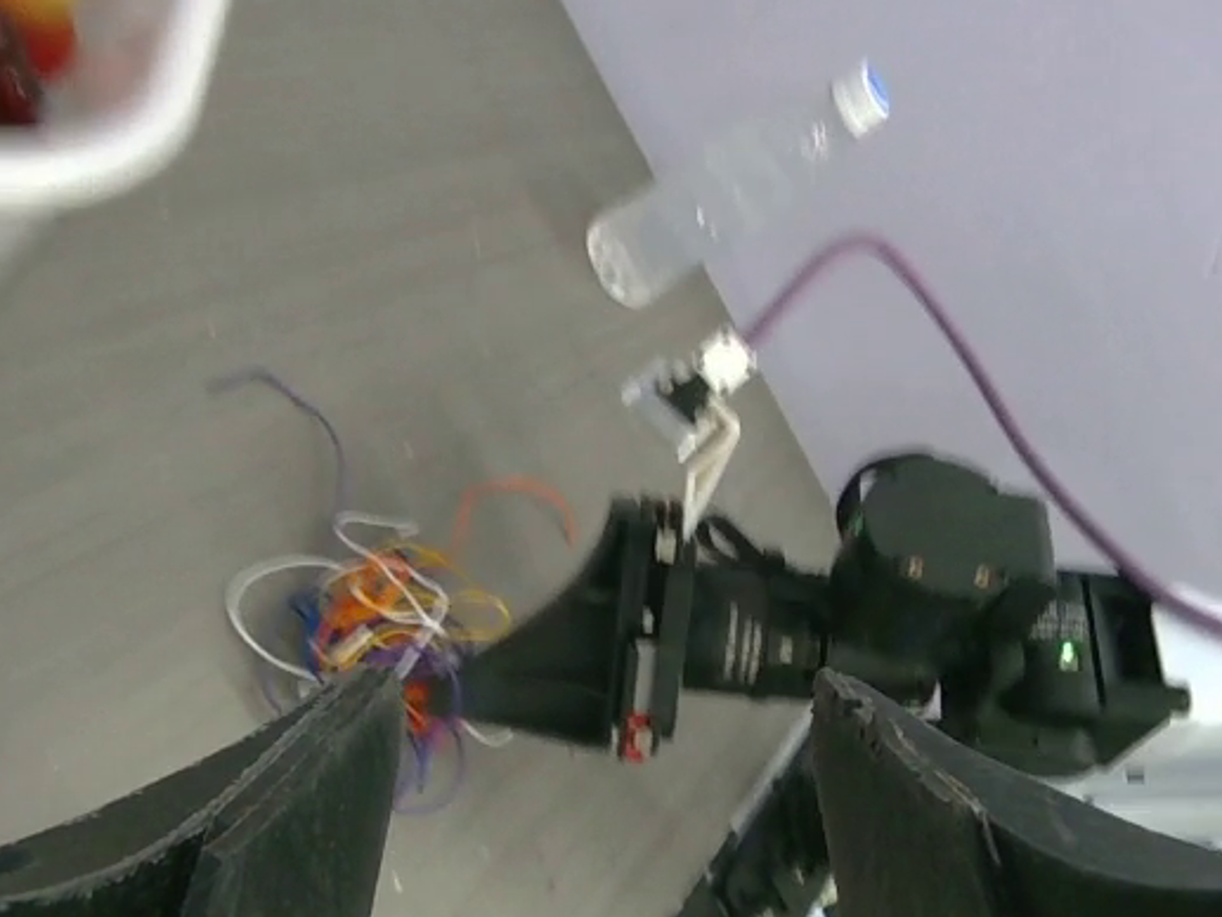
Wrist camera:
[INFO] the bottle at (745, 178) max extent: 21.2 centimetres
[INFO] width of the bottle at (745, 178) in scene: 5.9 centimetres
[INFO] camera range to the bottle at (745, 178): 56.7 centimetres
